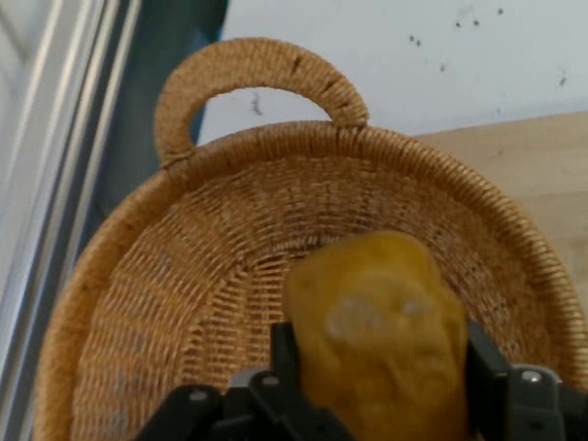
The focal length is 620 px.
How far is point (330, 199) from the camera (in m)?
0.350
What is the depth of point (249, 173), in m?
0.339
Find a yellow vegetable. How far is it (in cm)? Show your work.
Pixel: (371, 309)
Endpoints: (297, 350), (467, 336)
Size in the image = sqrt((467 - 297)^2 + (350 - 336)^2) = 171 px
Real size ≈ 4.4 cm
Depth = focal length * real size / size in the image = 620 * 4.4 / 171 = 16.0 cm
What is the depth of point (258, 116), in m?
0.435
